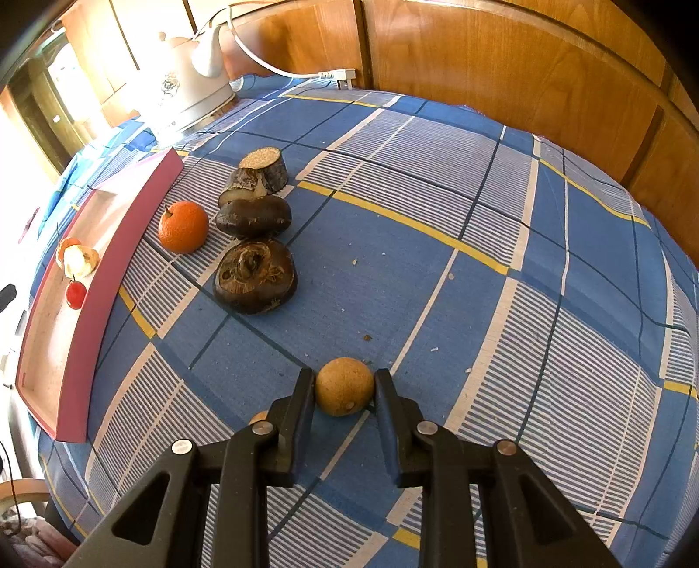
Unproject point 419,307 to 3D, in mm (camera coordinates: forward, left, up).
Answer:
(141, -41, -1)

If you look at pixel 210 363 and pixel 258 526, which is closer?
pixel 258 526

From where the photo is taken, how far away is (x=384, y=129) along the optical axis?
0.724 ft

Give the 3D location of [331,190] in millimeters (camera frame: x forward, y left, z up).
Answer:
(187, 10, 85)

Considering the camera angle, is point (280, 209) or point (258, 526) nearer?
point (258, 526)

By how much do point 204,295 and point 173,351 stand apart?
4.3cm

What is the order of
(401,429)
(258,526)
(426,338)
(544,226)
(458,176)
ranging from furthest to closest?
(458,176), (544,226), (426,338), (401,429), (258,526)

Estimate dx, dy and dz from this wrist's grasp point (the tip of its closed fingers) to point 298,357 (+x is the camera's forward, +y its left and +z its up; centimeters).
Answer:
(0.7, 2.5, 1.0)

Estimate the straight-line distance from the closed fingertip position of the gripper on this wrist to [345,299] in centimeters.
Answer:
4.4

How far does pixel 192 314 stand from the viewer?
0.153m

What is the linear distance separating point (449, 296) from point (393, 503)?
0.367 ft

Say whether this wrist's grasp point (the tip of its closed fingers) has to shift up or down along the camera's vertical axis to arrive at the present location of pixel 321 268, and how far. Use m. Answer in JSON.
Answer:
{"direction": "up", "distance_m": 0.059}

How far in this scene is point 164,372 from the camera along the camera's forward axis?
137 millimetres

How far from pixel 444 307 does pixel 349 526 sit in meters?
0.124

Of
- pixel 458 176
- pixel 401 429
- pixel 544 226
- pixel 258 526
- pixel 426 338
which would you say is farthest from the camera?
pixel 458 176

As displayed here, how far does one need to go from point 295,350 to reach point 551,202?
0.754ft

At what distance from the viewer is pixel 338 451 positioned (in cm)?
11.3

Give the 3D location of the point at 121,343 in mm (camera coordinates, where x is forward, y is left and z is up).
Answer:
(147, 166, -28)

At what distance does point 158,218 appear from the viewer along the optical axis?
7.87 inches

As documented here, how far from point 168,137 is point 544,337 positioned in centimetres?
49.7

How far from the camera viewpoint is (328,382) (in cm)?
11.0

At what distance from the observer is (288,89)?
312 mm

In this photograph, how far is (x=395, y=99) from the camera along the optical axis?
252mm

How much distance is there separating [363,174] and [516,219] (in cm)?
12.1

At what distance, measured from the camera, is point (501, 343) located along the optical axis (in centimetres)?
12.6

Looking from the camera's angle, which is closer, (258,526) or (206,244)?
(258,526)

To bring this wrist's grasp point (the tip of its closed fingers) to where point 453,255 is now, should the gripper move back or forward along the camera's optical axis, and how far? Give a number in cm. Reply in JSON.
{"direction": "forward", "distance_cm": 2.3}
